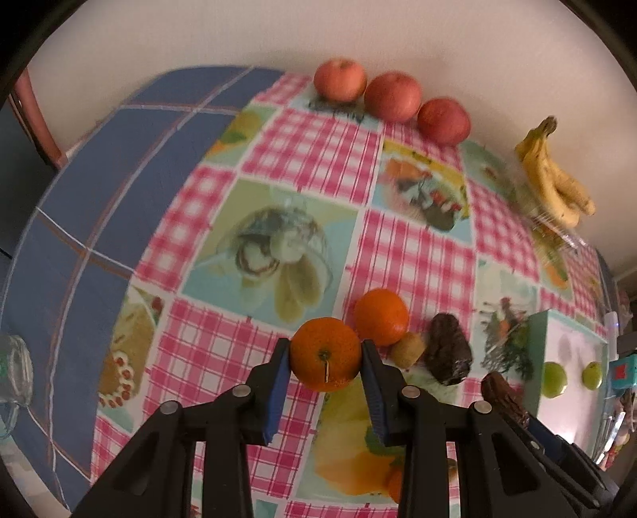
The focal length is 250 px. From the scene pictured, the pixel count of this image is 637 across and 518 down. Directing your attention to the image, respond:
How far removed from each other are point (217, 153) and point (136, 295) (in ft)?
0.52

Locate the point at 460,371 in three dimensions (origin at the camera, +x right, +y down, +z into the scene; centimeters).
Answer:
(9.9, 6.6, 14.7)

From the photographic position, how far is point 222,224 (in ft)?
0.61

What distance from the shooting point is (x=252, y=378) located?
8.8 centimetres

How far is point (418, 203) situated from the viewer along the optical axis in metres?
0.22

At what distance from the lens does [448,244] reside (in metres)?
0.21

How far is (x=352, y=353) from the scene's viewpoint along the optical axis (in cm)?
10.8

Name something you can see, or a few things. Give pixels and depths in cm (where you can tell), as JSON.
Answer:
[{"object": "kiwi", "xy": [407, 350], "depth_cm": 15.7}, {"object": "glass", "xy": [14, 371]}, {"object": "orange", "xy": [325, 355], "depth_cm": 10.5}]

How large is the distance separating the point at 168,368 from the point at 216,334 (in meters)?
0.05

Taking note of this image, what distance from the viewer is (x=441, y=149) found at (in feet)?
0.91

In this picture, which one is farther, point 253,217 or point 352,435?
point 253,217

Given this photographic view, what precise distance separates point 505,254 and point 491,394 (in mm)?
180

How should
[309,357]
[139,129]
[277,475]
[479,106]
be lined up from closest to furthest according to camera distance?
[309,357]
[277,475]
[139,129]
[479,106]

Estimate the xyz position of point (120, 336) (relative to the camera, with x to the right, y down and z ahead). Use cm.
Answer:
(-16.2, 4.5, 14.2)

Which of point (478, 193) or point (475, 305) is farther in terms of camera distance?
point (478, 193)

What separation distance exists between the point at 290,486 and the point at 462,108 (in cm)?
45.3

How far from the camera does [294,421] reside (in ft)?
0.48

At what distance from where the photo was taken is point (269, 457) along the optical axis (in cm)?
13.5
